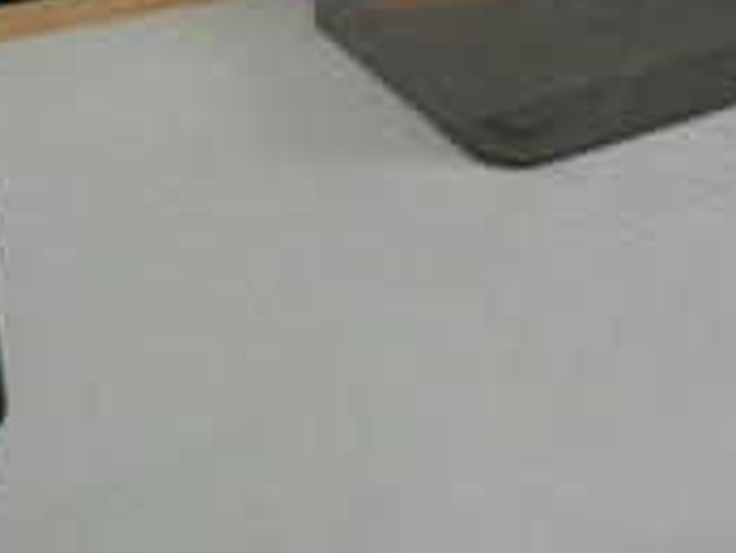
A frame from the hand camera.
closer one (the surface at column 236, row 70, the surface at column 512, row 99): The surface at column 512, row 99
the surface at column 733, row 465 depth: 22.4 centimetres
foreground pick, the surface at column 482, row 193 vs the surface at column 721, row 495: The surface at column 721, row 495
depth reading for the surface at column 593, row 491: 22.0 centimetres
the surface at column 661, row 499 distance to camera: 21.8 centimetres
